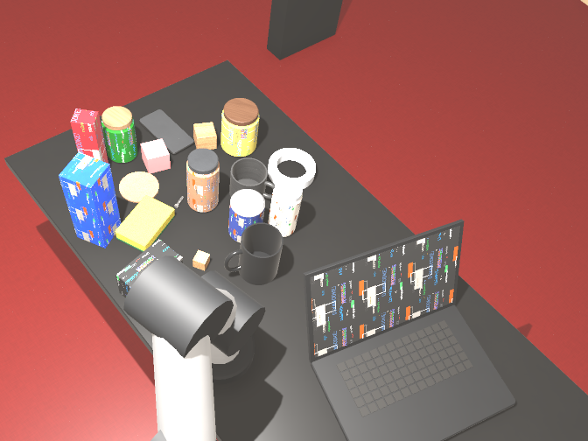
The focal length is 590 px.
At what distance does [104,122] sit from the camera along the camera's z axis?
51.44 inches

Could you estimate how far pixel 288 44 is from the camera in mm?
2723

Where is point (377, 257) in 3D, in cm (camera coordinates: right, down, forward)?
(15.7, 7.0, 111.0)

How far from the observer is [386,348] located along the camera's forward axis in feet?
3.946

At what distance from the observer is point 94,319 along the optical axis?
1932 millimetres

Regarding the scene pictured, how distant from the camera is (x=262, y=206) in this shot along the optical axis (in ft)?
4.094

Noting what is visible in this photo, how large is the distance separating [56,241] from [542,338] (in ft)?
5.732

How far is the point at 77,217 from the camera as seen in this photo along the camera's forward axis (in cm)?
120.7

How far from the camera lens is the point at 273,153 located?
1450 mm

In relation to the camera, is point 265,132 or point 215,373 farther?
point 265,132

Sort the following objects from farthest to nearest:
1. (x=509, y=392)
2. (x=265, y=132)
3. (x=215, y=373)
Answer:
(x=265, y=132) → (x=509, y=392) → (x=215, y=373)

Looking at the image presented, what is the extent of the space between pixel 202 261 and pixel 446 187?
147.6 centimetres

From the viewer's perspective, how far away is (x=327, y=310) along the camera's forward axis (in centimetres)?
111.7

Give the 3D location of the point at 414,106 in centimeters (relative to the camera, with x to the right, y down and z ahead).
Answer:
(55.4, -52.5, 271.2)

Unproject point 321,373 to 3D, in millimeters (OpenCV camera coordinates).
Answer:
(54, 298, 1156)

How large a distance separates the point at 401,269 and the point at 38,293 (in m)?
1.323

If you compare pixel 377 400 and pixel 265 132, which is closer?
pixel 377 400

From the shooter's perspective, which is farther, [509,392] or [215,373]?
[509,392]

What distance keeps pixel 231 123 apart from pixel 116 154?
0.271m

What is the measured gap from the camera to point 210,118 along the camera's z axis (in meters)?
1.522

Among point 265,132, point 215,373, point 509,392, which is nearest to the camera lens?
point 215,373

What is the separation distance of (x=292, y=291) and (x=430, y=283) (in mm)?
290

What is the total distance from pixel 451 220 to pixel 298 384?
1.392 m
